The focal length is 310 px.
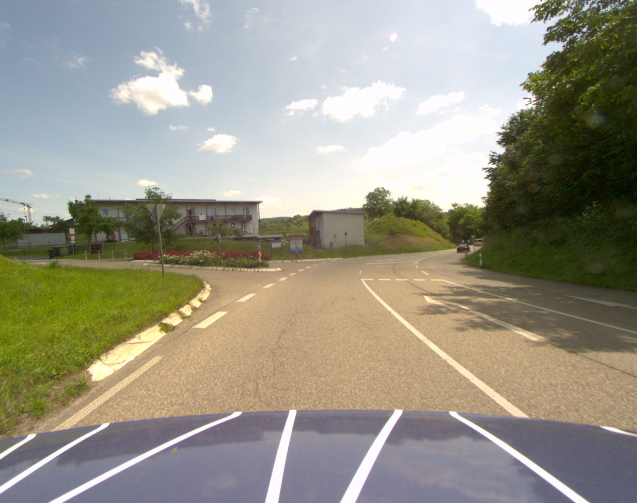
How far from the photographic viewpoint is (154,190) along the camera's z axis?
106ft

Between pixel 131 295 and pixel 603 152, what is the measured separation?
68.3ft

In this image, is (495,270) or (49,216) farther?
(49,216)

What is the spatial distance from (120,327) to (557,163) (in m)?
20.3

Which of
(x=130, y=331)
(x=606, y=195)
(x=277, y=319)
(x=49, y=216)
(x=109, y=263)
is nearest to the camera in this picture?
(x=130, y=331)

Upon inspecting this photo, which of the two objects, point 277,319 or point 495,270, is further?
point 495,270

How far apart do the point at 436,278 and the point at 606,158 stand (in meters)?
9.31

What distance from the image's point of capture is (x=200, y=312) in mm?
7839

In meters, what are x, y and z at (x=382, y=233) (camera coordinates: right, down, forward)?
(11.79, -3.31, 60.50)

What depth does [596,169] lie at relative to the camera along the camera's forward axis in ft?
53.4

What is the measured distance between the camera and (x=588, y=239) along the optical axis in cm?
1552

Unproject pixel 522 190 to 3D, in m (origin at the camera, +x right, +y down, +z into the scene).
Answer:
(13.07, -3.95, 21.57)

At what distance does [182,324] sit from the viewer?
6.51m

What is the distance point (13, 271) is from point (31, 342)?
673cm

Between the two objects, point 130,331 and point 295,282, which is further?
point 295,282

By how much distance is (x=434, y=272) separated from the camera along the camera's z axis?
20.9m

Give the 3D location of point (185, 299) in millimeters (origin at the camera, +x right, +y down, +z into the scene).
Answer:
(-3730, 1329, 8352)

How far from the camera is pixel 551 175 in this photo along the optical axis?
17794mm

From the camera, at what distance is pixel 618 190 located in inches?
646

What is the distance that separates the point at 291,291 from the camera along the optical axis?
11.9 m

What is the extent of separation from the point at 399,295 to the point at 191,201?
51507 millimetres

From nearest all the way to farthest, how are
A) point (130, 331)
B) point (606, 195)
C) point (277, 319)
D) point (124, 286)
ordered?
point (130, 331), point (277, 319), point (124, 286), point (606, 195)

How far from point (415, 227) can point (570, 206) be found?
60.3 metres
